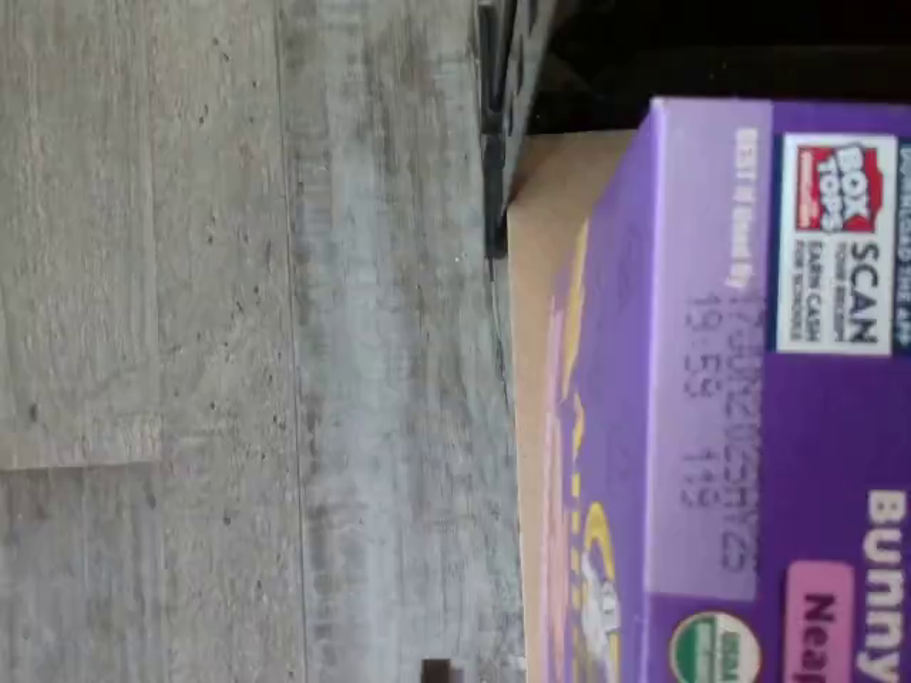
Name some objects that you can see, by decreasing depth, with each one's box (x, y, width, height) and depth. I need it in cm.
1. brown cardboard box: [508, 131, 124, 552], 30.0 cm
2. black plastic crate: [478, 0, 433, 256], 25.1 cm
3. purple snack box: [541, 100, 370, 583], 10.4 cm

